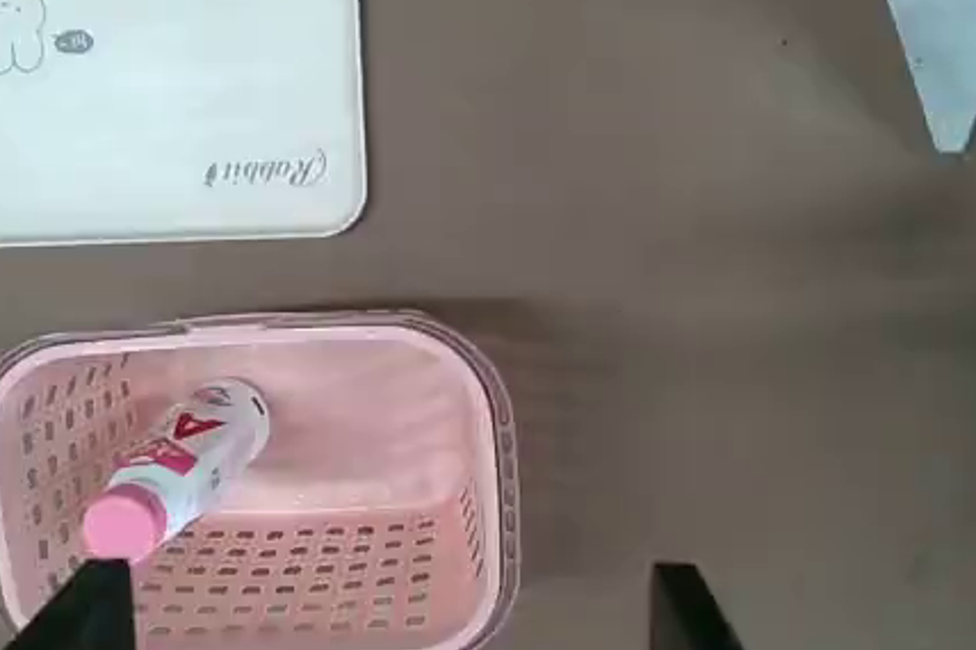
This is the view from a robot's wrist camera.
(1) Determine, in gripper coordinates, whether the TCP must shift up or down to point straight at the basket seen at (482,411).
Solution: down
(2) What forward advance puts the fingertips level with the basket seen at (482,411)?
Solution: 0.304 m
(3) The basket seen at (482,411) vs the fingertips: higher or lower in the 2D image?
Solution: higher
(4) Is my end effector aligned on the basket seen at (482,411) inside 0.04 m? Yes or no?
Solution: no
